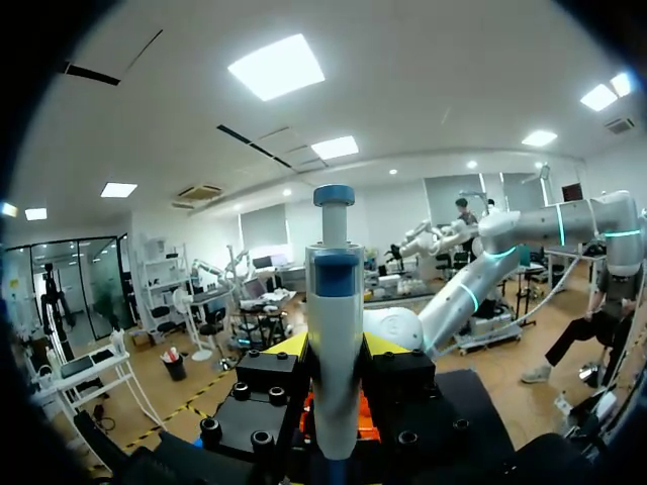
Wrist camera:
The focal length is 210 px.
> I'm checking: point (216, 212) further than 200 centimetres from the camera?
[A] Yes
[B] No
[A]
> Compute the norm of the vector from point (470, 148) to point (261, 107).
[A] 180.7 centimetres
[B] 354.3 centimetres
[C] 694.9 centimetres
[B]
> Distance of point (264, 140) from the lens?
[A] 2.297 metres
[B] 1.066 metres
[A]
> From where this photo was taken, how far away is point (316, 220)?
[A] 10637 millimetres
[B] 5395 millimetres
[B]
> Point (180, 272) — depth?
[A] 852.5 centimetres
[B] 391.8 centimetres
[B]
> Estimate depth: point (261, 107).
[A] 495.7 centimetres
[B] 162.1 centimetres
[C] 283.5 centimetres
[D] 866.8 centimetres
[B]
